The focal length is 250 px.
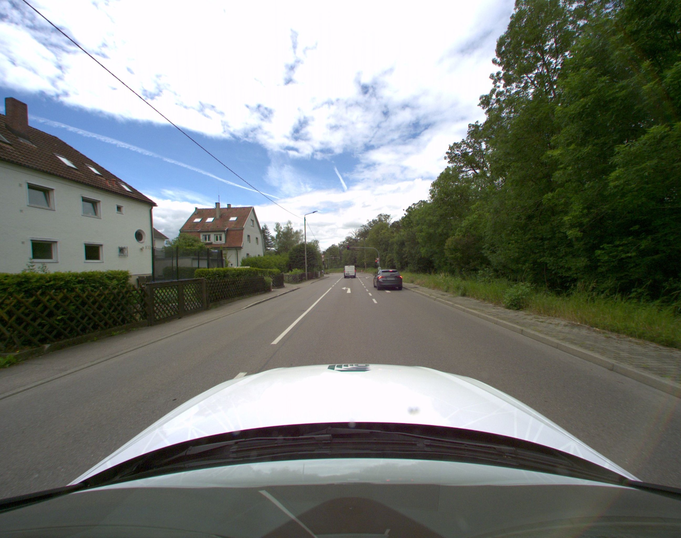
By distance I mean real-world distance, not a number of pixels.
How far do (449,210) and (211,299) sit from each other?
2867cm

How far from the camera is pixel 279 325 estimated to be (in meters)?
7.16

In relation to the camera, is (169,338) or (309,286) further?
(309,286)

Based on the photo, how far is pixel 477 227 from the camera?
24.6 m

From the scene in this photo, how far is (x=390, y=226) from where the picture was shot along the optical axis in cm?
7352

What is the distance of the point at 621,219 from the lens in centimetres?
867

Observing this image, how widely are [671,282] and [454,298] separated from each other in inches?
245

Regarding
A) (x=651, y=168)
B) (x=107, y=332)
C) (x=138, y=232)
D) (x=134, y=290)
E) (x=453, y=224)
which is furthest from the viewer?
(x=453, y=224)

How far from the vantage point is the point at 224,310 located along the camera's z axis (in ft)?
34.5

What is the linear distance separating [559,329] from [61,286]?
11.1 meters

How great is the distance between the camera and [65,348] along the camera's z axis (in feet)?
17.7

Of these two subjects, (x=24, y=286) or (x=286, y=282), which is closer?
(x=24, y=286)

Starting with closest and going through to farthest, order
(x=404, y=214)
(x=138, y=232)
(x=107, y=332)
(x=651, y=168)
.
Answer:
1. (x=651, y=168)
2. (x=107, y=332)
3. (x=138, y=232)
4. (x=404, y=214)

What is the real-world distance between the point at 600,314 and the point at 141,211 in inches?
1043

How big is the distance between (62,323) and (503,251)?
18893 millimetres

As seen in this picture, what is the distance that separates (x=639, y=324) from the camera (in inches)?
194

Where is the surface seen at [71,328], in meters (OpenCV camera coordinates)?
(-6.00, 1.31, 5.58)

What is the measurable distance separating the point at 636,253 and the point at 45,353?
1618cm

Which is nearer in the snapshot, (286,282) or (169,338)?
(169,338)

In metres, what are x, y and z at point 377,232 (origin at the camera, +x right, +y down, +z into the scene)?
(8.86, -9.34, 69.85)

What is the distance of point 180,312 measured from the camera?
1102cm

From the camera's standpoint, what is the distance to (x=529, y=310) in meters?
7.70

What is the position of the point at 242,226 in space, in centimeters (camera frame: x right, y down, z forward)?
(-1569, -626, 3890)
